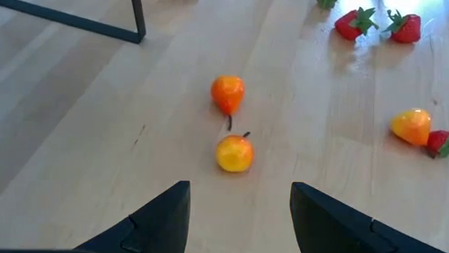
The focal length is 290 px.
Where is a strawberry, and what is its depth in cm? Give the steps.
Location: (352, 24)
Opposite edges: (351, 11), (362, 33)
Size in the image = √((362 - 351)² + (33 - 11)²) = 25 px
Actual size ≈ 2.9 cm
Depth = focal length · actual size / size in the image = 290 · 2.9 / 25 = 33.6 cm
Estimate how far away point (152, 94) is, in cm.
29.0
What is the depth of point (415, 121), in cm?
26.1
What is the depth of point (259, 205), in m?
0.23
